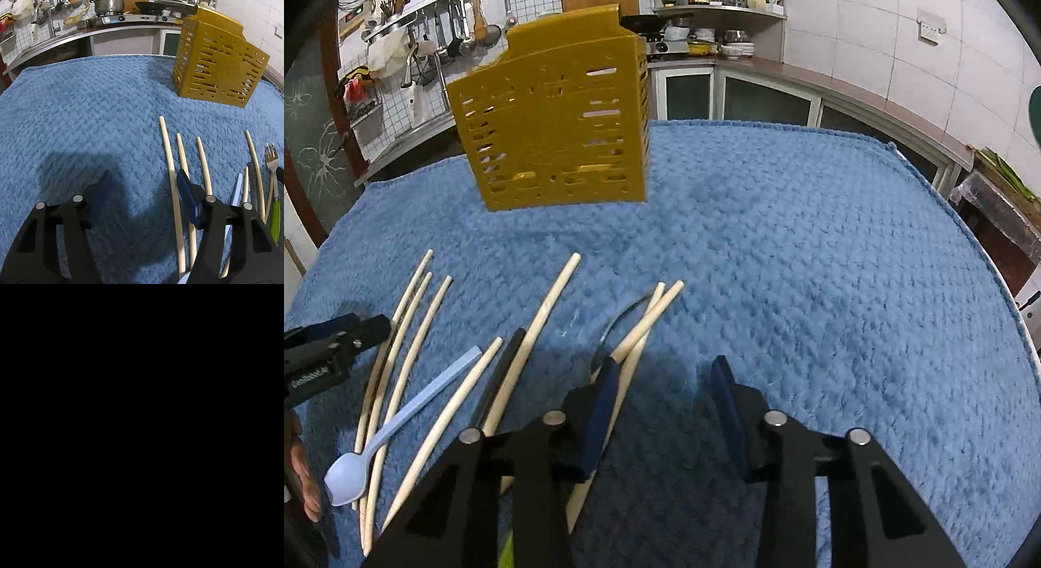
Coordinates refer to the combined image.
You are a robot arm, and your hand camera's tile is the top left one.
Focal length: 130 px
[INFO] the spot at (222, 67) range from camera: 15.4 centimeters
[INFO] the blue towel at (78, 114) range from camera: 17.7 centimeters
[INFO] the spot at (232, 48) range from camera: 12.4 centimeters
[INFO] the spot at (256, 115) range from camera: 20.7 centimeters
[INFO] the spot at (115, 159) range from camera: 14.2 centimeters
